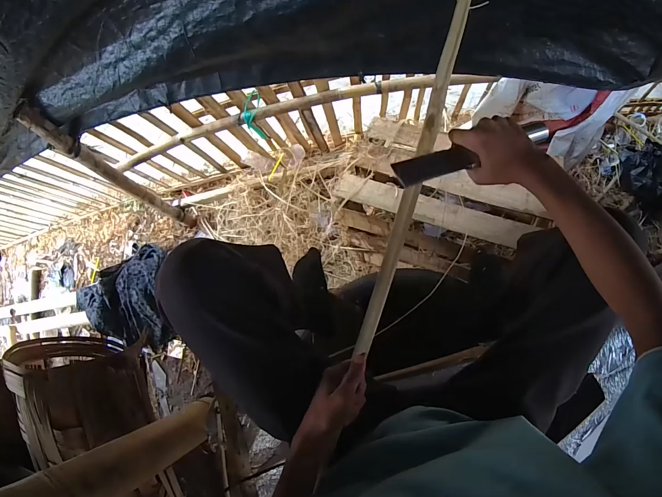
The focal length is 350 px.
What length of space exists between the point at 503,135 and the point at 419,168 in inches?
4.63

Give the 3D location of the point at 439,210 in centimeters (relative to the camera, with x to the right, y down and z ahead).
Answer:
(28.3, -9.8, 87.9)

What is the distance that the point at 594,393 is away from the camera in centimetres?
51.6

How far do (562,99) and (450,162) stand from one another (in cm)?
76.5

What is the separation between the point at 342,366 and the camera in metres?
0.408

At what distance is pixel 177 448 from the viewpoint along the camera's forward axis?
1.628 ft

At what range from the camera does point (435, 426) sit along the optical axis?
0.420 m

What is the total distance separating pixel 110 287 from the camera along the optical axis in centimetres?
118.7

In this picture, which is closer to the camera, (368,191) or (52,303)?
(368,191)

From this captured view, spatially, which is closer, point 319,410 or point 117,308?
point 319,410

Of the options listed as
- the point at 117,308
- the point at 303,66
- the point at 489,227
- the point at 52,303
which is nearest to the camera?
the point at 303,66

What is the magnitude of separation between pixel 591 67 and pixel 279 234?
3.781 feet

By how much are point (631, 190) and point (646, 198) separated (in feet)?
0.277

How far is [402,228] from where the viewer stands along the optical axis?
1.321 feet

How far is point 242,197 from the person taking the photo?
1.306 meters

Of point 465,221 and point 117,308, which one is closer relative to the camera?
point 465,221

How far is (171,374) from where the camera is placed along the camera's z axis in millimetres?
1278

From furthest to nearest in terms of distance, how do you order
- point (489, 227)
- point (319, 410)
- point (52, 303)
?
point (52, 303) → point (489, 227) → point (319, 410)

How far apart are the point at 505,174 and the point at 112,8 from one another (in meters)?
0.726

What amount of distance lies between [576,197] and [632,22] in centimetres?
58.2

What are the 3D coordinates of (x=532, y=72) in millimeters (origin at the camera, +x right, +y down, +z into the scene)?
(497, -438, 674)

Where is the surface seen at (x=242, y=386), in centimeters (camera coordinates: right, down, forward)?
(-10.9, 16.6, 38.8)

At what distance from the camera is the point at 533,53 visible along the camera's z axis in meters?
0.620
